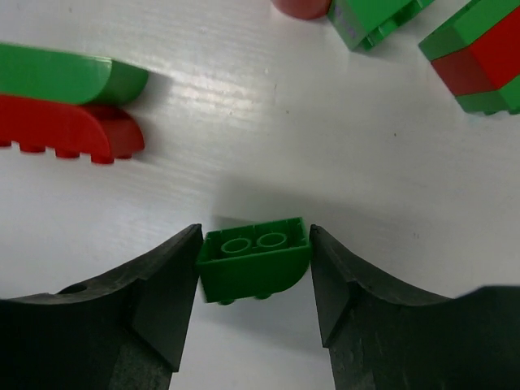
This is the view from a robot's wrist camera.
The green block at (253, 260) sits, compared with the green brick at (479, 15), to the left in the photo.
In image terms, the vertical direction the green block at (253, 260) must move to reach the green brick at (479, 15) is up.
